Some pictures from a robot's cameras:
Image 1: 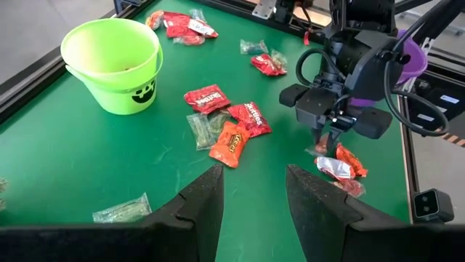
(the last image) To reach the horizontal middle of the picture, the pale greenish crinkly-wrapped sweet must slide right.
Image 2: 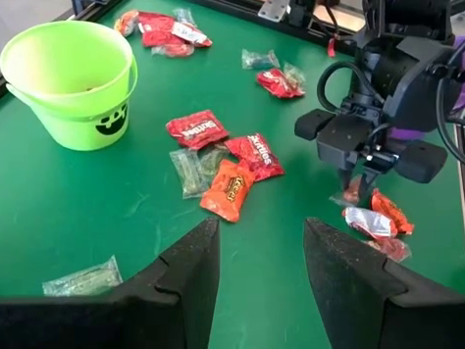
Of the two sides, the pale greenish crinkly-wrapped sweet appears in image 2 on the left.
